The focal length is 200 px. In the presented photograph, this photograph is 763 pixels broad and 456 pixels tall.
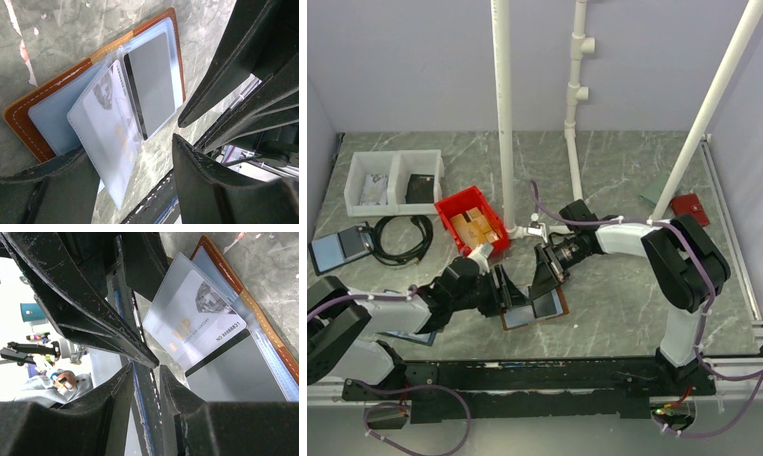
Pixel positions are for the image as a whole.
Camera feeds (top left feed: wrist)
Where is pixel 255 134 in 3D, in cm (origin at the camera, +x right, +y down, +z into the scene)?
(21.2, 4.4, 40.4)

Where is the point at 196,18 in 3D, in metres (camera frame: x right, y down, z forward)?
(0.053, -0.106, 0.229)

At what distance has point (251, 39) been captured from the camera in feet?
0.386

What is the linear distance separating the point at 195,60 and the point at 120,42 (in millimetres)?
136

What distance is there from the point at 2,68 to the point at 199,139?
298 mm

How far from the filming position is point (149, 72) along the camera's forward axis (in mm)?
170

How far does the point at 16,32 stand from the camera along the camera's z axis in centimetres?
9.5

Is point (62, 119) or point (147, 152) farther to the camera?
point (147, 152)

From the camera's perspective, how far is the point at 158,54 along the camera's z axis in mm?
175

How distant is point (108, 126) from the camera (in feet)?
0.430

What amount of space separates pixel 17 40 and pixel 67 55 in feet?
0.090

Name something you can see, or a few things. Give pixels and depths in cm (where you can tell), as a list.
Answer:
- grey striped card [154, 79]: 17.9 cm
- clear sleeve [118, 186]
- card holder [19, 117]: 10.1 cm
- white card [110, 107]: 13.3 cm

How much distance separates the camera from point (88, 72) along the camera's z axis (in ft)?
0.404

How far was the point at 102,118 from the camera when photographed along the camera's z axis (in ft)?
0.406

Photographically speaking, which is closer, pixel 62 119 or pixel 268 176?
pixel 62 119

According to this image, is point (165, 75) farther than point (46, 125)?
Yes

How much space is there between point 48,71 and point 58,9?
34 mm

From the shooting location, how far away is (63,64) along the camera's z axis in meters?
0.118
